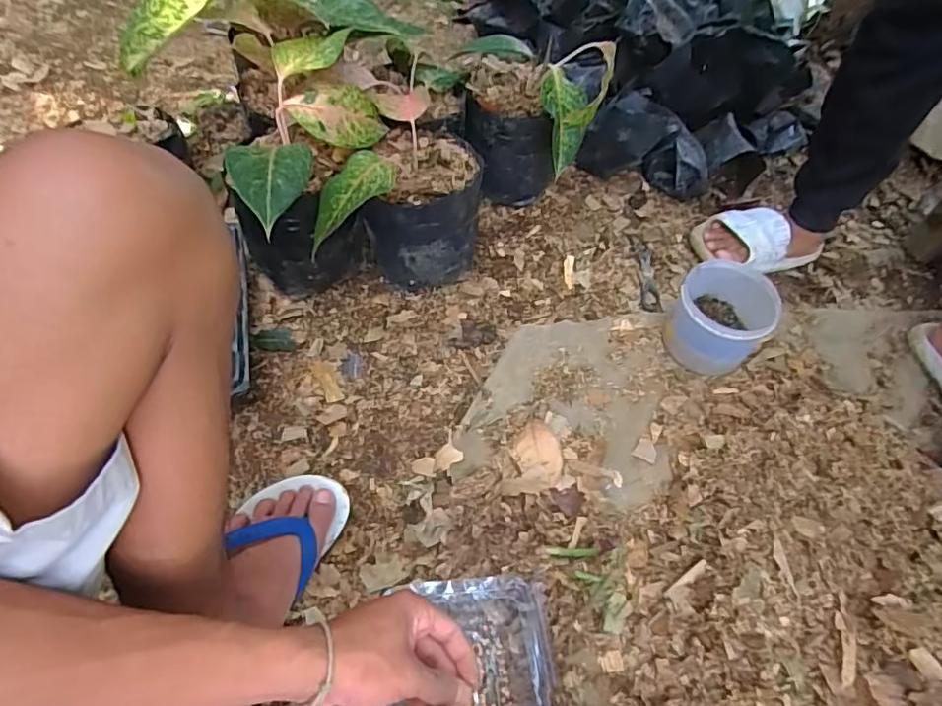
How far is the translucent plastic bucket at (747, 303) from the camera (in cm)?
78.0
